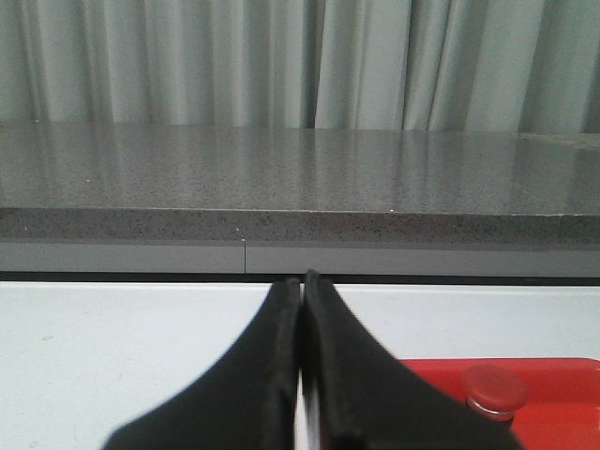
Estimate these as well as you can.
Work out how far the spot at [259, 373] is from the camera's viewpoint.
7.5 cm.
Let me know the depth of the spot at [582, 25].
95.6 cm.
Estimate the camera's range to the spot at [403, 326].
49.2 cm.
closer one? the spot at [152, 261] / the spot at [580, 79]
The spot at [152, 261].
distance camera the spot at [262, 262]
57.6 cm.
